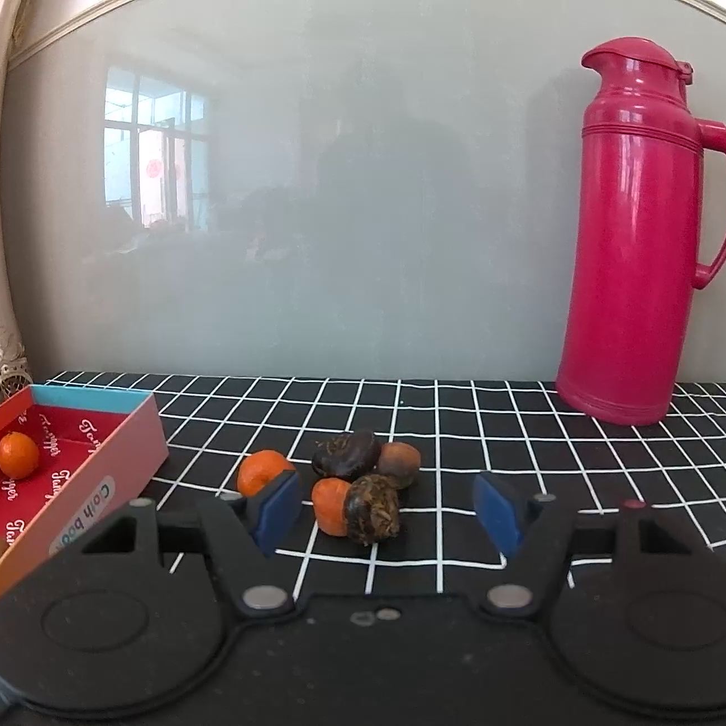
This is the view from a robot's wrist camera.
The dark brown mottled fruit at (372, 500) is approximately 3 cm in width.
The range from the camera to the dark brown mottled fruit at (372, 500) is 22 cm.
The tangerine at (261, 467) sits 25 cm from the camera.
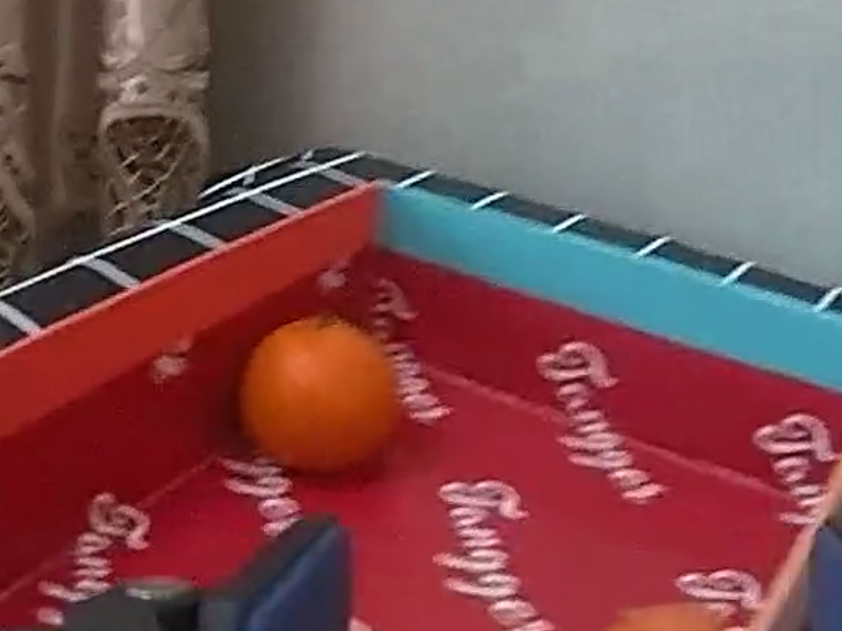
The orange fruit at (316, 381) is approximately 4 cm in width.
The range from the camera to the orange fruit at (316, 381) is 29 cm.
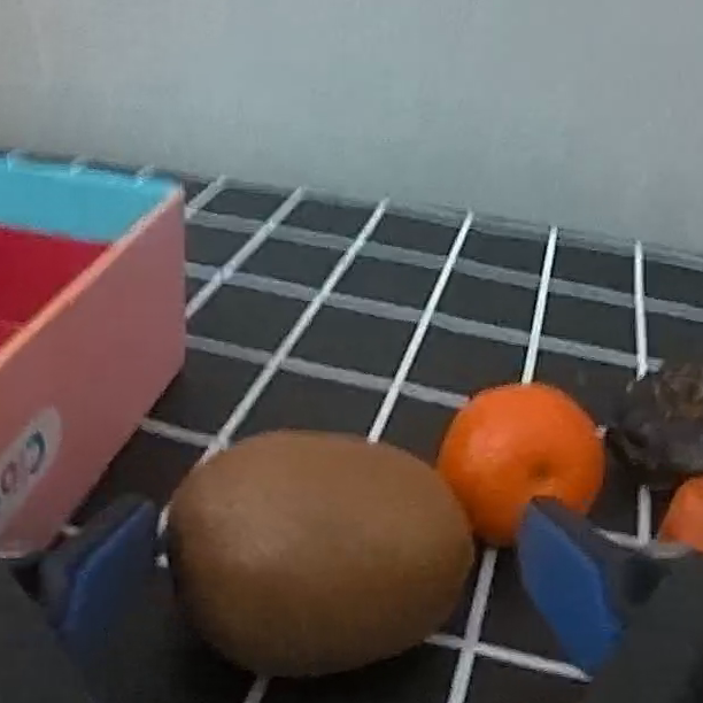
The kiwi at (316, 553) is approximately 6 cm in width.
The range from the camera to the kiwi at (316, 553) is 15 cm.
